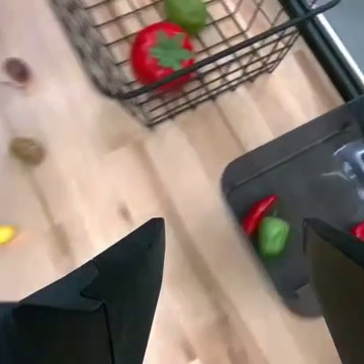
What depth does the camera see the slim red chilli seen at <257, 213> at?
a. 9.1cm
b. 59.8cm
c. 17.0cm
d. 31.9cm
d.
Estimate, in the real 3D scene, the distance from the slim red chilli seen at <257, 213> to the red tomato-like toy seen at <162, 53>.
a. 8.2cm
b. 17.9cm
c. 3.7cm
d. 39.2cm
b.
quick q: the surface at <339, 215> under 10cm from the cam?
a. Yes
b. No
b.
